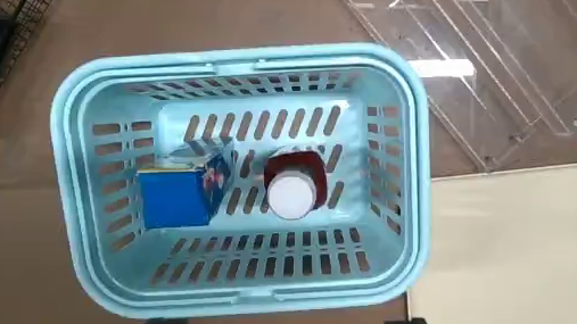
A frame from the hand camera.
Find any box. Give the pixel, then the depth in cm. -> <178, 199>, 37 centimeters
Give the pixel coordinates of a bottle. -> <294, 194>
